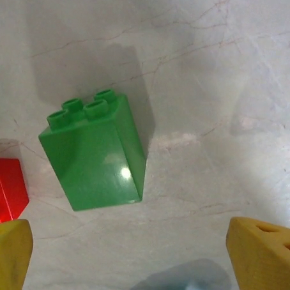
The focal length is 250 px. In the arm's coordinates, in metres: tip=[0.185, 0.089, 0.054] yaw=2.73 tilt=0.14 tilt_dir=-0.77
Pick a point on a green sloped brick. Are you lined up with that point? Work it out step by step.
Green sloped brick: pixel (96, 156)
Where the gripper would land: (132, 208)
Error right in the picture ≈ -0.013 m
Error up in the picture ≈ 0.026 m
Picture right, in the arm's axes = (cos(yaw), sin(yaw)) = (cos(2.73), sin(2.73)) = (-0.916, 0.400)
Picture up, in the arm's axes = (-sin(yaw), cos(yaw)) = (-0.400, -0.916)
Move = error right × picture right + error up × picture up = -0.013 × (-0.916, 0.400) + 0.026 × (-0.400, -0.916) = (0.002, -0.029) m
Goal = tip + move = (0.185, 0.089) + (0.002, -0.029) = (0.187, 0.060) m
Distance to move = √(0.002² + (-0.029)²) = 0.029 m
Lined up (within 0.02 m)? 0.029 ≥ 0.02, so no
